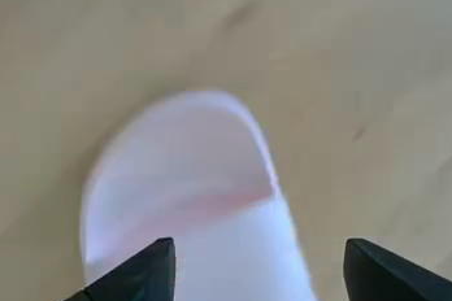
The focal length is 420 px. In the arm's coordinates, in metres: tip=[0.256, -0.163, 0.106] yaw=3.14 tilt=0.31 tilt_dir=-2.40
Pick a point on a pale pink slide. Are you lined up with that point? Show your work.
Pale pink slide: at (182, 184)
Spot straight below the gripper: (181, 191)
Offset right in the picture ≈ 0.000 m
Offset up in the picture ≈ 0.004 m
Picture right, in the arm's axes = (cos(yaw), sin(yaw)) = (cos(3.14), sin(3.14)) = (-1.000, 0.002)
Picture up, in the arm's axes = (-sin(yaw), cos(yaw)) = (-0.002, -1.000)
Move = offset right × picture right + offset up × picture up = 0.000 × (-1.000, 0.002) + 0.004 × (-0.002, -1.000) = (0.000, -0.004) m
New position = tip + move = (0.256, -0.163) + (0.000, -0.004) = (0.256, -0.167) m
Distance to move = √(0.000² + (-0.004)²) = 0.004 m
Lined up (within 0.02 m)? 0.004 < 0.02, so yes
